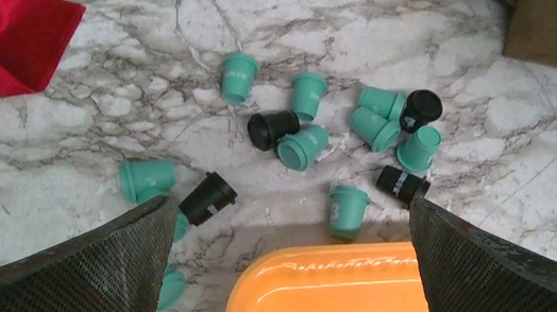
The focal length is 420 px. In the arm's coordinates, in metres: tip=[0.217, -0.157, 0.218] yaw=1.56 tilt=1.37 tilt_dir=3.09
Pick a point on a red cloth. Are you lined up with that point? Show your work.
Red cloth: pixel (15, 31)
Where the gripper would land, going straight down: (249, 284)
Offset right in the image ≈ -0.244 m
Offset up in the image ≈ 0.252 m
Image right, in the arm's axes = (cos(yaw), sin(yaw)) = (cos(1.56), sin(1.56)) = (0.011, 1.000)
Image up, in the arm's axes = (-sin(yaw), cos(yaw)) = (-1.000, 0.011)
Move = offset right · image right + offset up · image up = -0.244 · (0.011, 1.000) + 0.252 · (-1.000, 0.011) = (-0.255, -0.241) m
Goal = tip + move = (0.217, -0.157) + (-0.255, -0.241) = (-0.038, -0.398) m
Length of the move = √((-0.255)² + (-0.241)²) = 0.351 m
Lined up (within 0.02 m)? 0.351 ≥ 0.02, so no
